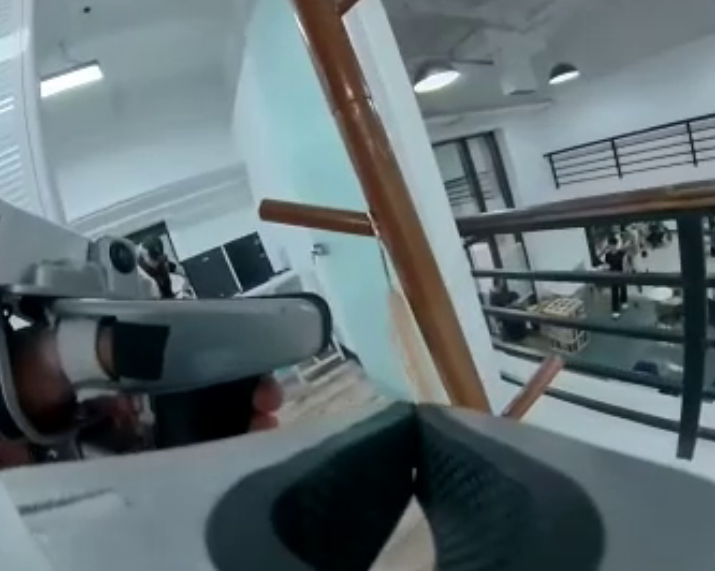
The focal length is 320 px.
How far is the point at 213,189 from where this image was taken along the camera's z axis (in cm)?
364.4

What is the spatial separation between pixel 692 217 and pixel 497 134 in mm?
5979

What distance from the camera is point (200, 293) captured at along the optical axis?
286.1 centimetres

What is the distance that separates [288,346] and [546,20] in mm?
6474

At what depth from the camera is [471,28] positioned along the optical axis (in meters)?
3.856

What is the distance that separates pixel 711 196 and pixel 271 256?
333.7cm

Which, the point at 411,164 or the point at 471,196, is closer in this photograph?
the point at 411,164

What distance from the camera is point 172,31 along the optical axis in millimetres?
2521

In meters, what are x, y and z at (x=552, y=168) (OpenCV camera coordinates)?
(4.566, -2.718, 6.427)

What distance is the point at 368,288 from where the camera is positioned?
5.060 ft

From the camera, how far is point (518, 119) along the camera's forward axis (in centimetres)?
573.9

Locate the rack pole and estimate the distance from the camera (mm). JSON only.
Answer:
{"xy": [353, 127], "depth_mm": 211}

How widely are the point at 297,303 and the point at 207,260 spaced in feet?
10.208

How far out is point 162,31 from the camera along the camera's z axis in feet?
8.102

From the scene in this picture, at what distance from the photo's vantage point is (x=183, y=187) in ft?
11.377

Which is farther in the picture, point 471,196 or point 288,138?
point 471,196

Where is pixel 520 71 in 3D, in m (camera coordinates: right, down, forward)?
(2.067, -2.788, 3.327)

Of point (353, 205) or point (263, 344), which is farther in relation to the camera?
point (353, 205)
